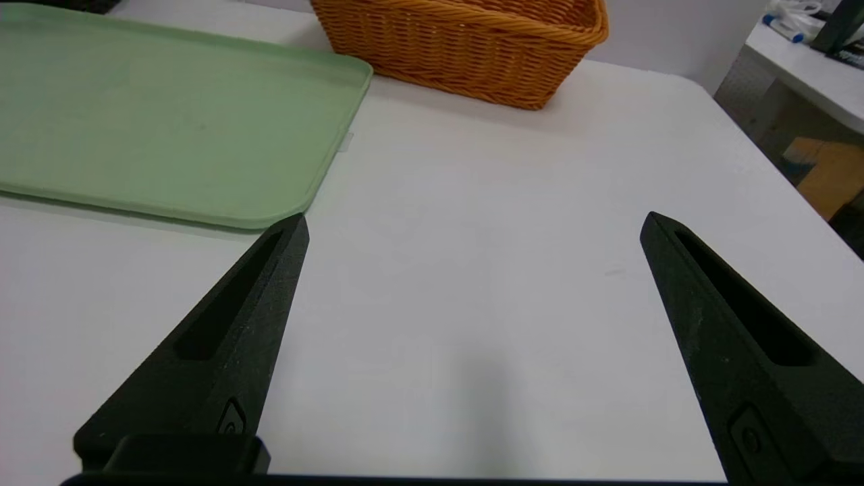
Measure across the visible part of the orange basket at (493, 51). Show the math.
Physical span ≈ 23.1 cm
Edge pixels: (345, 54), (585, 54)
Apparent span = 585 − 345 = 240 px
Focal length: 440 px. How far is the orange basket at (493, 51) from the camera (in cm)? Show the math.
Distance = focal length × physical span ÷ apparent span = 440 × 23.1 ÷ 240 = 42.4 cm
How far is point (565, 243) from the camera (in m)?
0.29
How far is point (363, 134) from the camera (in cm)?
36.2
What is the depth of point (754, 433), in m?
0.07
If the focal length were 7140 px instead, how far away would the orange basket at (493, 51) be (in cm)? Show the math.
Distance = focal length × physical span ÷ apparent span = 7140 × 23.1 ÷ 240 = 687.2 cm
